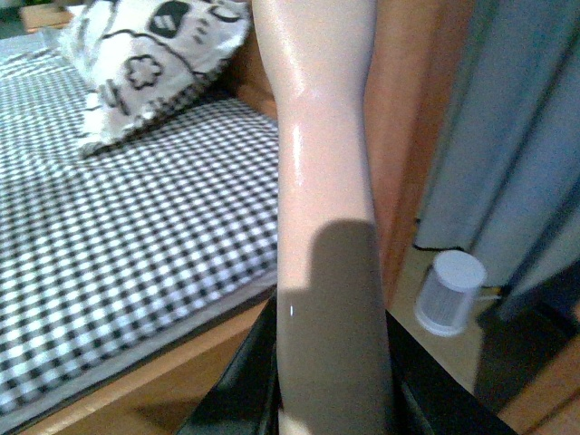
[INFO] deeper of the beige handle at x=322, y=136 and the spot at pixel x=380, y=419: beige handle at x=322, y=136
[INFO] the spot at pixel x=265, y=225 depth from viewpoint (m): 0.431
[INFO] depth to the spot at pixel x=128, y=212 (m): 0.464
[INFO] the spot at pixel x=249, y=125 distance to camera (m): 0.618
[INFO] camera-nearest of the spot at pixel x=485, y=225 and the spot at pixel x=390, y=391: spot at pixel x=390, y=391
